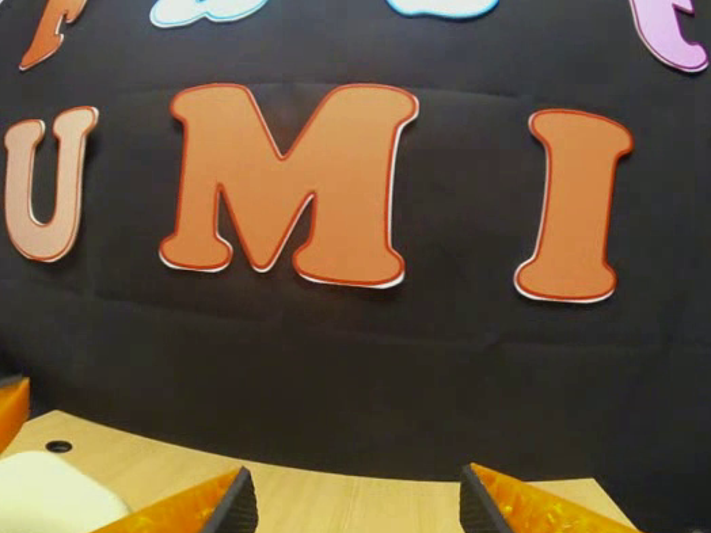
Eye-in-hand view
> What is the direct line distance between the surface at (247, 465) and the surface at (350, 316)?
36 centimetres
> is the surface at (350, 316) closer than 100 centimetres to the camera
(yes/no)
yes
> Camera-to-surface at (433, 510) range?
56 centimetres
